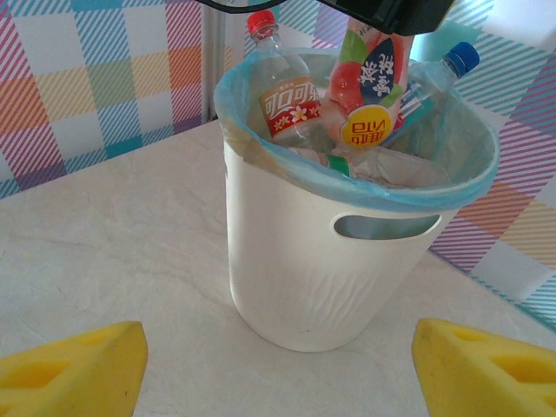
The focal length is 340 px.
[request] Estimate the gripper-frame move that brings the fingertips to the light teal plastic bag at x=261, y=143. Answer in millimeters. Positive means right and up and forward.
[reply] (-11, 5, 178)
[request] Along the gripper's forward direction, how far do the fingertips have left to the green cap at x=339, y=162? Answer in millimeters.
[reply] 191
[request] How far is the tall cream-white cylindrical plastic bin at x=304, y=261 from my fingertips? Answer in millimeters.
[reply] 206
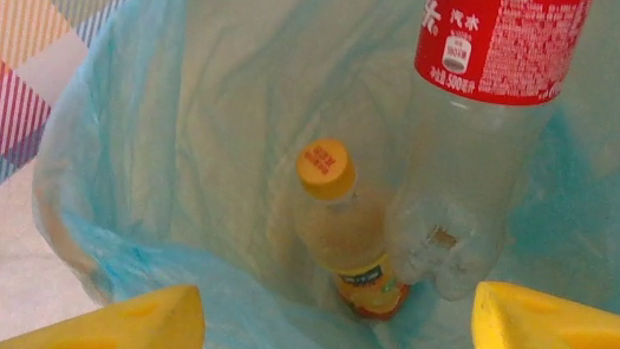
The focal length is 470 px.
[request] Along the gripper's forward direction, how far do the fingertips have left to the teal bag at x=134, y=120? Answer in millimeters.
[reply] 94
[request] How far is the orange-capped bottle at x=341, y=227 from my fingertips? Answer in millimeters.
[reply] 180
